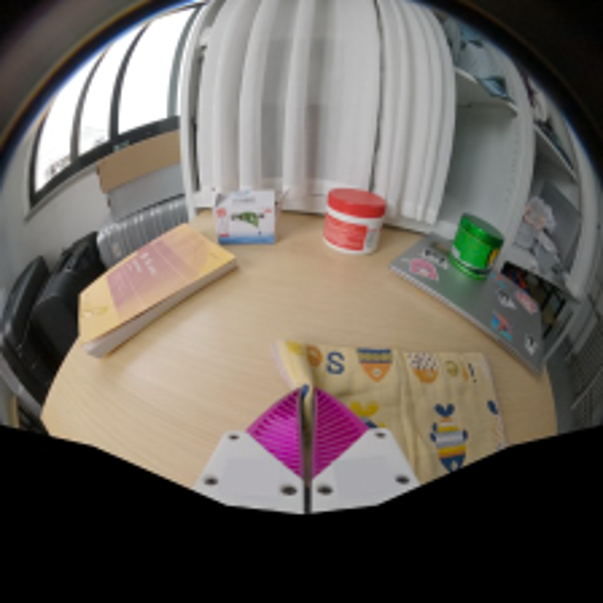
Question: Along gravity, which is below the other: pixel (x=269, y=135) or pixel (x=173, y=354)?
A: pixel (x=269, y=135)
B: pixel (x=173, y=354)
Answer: B

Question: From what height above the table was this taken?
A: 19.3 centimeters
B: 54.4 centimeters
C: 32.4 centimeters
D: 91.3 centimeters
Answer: A

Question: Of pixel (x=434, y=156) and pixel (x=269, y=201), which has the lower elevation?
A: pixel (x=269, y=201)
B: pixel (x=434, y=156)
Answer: A

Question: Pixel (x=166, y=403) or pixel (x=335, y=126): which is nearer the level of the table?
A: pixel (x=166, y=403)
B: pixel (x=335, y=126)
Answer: A

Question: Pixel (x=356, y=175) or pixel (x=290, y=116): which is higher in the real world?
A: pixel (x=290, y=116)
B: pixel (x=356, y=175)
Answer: A

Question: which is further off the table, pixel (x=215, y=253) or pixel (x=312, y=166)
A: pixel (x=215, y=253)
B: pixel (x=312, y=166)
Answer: B

